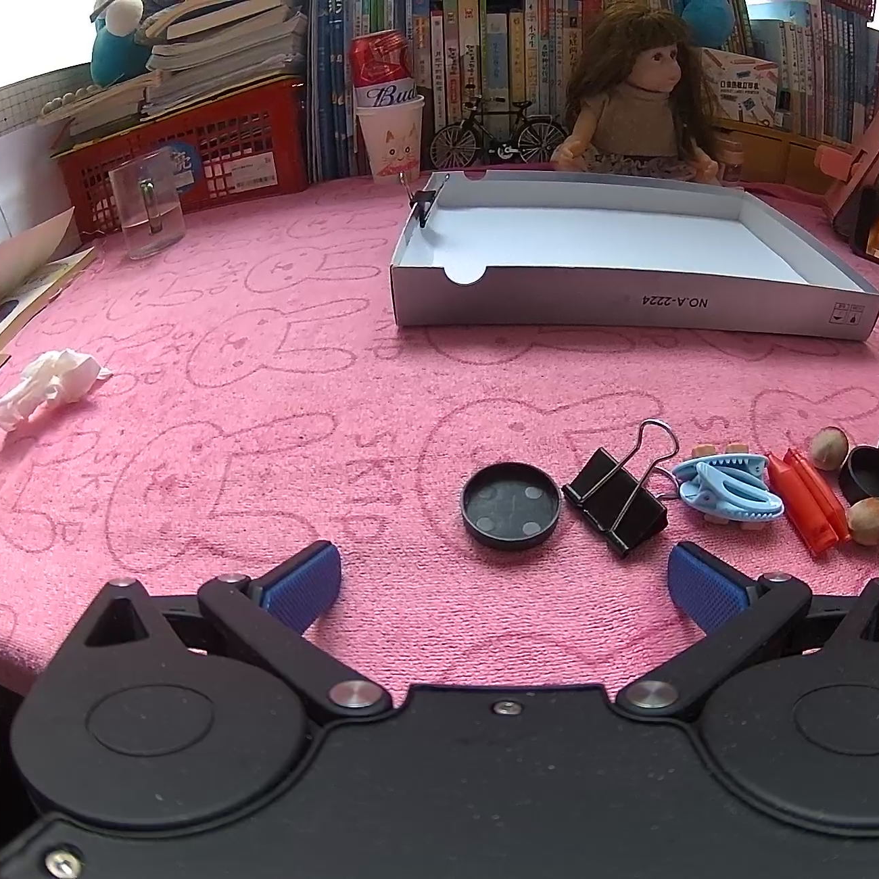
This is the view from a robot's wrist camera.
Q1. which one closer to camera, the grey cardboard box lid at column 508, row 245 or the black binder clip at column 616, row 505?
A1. The black binder clip, I think.

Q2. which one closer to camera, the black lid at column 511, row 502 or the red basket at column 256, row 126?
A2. The black lid, I think.

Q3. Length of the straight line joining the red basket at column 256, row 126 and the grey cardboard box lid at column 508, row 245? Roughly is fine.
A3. Roughly 41 cm in a straight line.

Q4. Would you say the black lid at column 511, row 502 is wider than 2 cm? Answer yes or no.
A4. Yes

